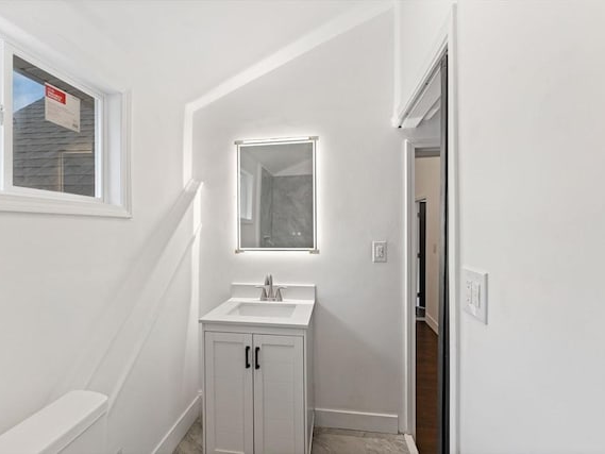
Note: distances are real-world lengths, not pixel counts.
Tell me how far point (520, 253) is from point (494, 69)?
46 centimetres

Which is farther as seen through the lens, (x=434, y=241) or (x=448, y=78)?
(x=434, y=241)

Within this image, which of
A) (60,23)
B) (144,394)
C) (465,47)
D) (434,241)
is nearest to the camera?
(465,47)

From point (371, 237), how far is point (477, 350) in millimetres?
1293

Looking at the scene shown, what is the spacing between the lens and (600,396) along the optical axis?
1.49 ft

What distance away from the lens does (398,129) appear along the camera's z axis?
2060 mm

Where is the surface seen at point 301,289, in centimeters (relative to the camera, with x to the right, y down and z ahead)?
(-1, 46, 214)

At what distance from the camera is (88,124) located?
1.40 metres

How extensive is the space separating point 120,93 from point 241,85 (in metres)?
0.96

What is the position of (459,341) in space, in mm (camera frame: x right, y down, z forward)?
(493, 361, 934)

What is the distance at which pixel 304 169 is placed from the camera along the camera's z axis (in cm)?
217

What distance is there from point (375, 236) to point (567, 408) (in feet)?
5.20

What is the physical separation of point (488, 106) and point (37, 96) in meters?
1.57

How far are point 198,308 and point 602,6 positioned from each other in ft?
7.93

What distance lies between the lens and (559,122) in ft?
1.77

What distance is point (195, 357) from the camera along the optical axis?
2215 mm

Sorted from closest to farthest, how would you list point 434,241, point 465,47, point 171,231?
point 465,47, point 171,231, point 434,241

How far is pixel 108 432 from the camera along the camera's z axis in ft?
4.39

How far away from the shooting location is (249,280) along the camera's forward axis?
87.3 inches

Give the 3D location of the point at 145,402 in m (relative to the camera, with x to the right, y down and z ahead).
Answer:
(-0.88, 0.97, 1.61)

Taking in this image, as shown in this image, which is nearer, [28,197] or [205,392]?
[28,197]

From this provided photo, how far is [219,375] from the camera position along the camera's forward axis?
1.72 m
